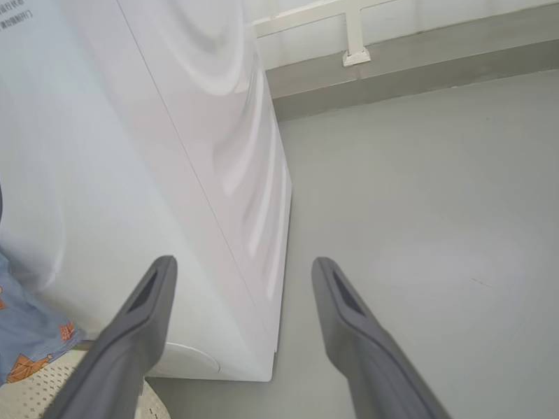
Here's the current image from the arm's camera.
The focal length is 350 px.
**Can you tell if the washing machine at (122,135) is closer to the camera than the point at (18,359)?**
Yes

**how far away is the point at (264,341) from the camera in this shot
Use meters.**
0.435 m

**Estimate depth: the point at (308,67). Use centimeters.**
115.9 cm

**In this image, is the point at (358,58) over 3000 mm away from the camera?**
No

